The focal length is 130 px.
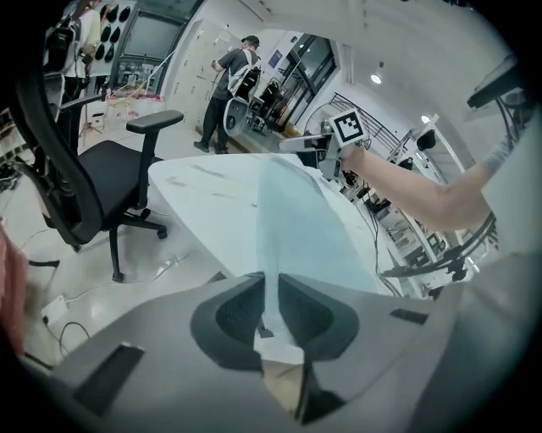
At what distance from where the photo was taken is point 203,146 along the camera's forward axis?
1.645 meters

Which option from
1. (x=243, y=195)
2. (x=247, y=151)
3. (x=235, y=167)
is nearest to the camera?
(x=243, y=195)

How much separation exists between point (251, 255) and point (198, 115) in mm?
2778

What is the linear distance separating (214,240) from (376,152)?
7.434 meters

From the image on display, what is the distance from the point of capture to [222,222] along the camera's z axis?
138 mm

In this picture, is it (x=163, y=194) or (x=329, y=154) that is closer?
(x=163, y=194)

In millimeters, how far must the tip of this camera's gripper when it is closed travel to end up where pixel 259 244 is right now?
47

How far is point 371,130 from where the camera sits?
180.92 inches

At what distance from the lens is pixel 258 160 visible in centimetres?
32.5

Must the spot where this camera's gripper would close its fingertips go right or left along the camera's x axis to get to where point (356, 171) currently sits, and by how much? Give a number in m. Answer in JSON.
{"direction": "right", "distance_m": 0.208}

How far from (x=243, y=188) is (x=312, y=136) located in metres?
0.193

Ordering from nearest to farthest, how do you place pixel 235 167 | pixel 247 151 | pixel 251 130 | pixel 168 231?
pixel 235 167, pixel 168 231, pixel 247 151, pixel 251 130

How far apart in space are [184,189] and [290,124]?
6348 millimetres

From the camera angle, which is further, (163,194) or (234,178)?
(234,178)

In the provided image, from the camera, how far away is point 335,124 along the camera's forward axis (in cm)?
21.2

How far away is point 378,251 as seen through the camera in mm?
387

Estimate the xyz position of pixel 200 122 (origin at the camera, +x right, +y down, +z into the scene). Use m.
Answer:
(-1.314, -1.725, 1.917)

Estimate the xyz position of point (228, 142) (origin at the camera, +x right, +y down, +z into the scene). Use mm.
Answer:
(-729, -1240, 1989)

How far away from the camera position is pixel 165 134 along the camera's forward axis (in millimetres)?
1407

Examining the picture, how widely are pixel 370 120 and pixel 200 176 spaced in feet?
26.272

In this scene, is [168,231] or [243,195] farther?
[168,231]

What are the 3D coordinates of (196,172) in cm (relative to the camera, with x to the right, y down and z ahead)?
(-10.9, -6.1, 16.7)

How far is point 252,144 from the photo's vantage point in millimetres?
2236

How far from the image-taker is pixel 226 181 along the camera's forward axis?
0.628ft

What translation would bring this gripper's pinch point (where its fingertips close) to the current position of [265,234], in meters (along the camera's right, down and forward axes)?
(-0.014, -0.027, 0.053)

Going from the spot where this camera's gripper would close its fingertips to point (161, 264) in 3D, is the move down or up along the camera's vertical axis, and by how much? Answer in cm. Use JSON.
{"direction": "down", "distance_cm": 25.4}

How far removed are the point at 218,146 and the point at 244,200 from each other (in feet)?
6.660
